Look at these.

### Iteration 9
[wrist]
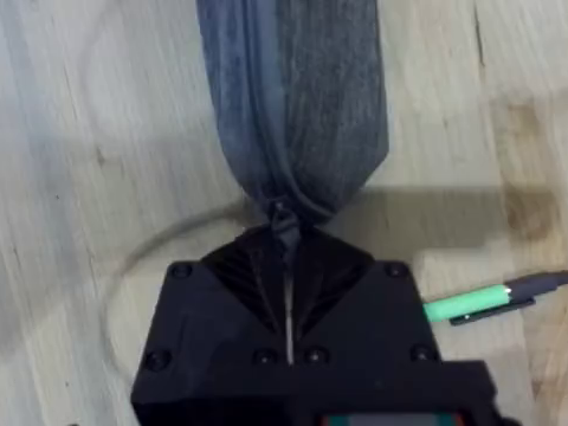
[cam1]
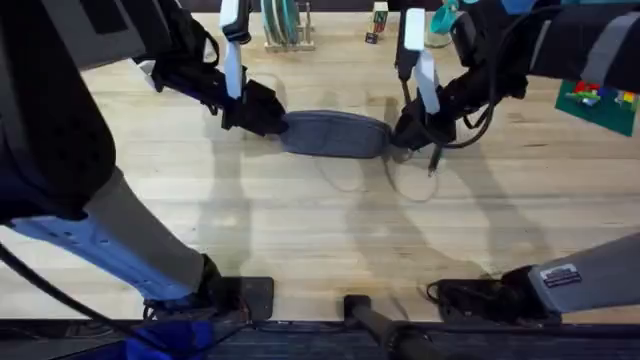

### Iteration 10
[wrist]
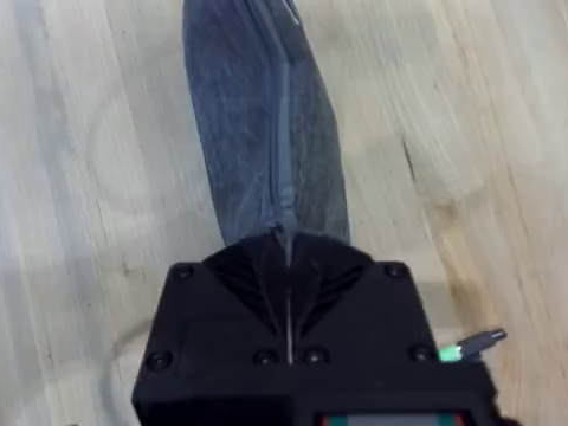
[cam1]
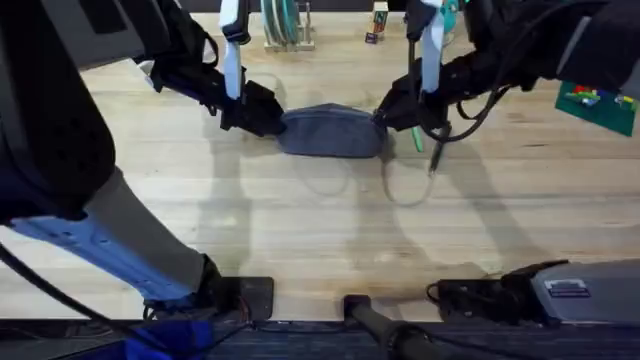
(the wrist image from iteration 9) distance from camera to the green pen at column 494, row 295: 222 mm.
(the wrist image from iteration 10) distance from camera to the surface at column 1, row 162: 309 mm.
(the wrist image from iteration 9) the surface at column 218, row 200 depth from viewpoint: 238 mm.
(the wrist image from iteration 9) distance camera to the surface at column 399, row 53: 221 mm.
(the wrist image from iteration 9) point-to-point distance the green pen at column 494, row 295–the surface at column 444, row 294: 24 mm.
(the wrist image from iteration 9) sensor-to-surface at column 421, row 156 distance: 226 mm.
